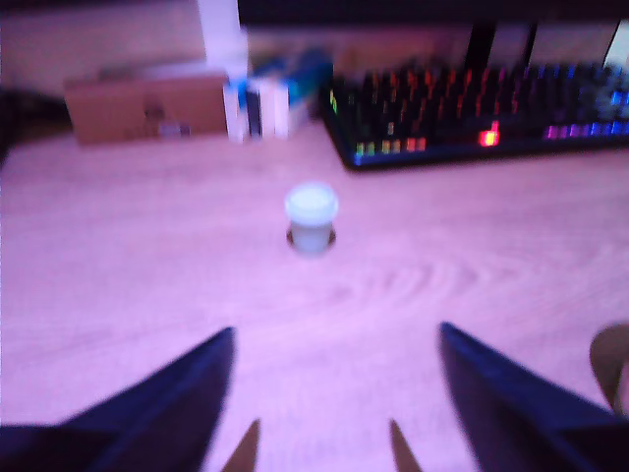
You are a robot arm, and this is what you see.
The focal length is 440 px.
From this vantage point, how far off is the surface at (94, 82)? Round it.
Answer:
~41 centimeters
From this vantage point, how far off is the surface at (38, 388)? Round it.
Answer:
~23 centimeters
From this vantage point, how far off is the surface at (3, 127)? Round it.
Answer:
~42 centimeters
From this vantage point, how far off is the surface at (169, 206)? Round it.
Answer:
~36 centimeters
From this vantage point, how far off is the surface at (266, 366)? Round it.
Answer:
~25 centimeters
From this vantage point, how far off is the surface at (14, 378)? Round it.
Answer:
~24 centimeters
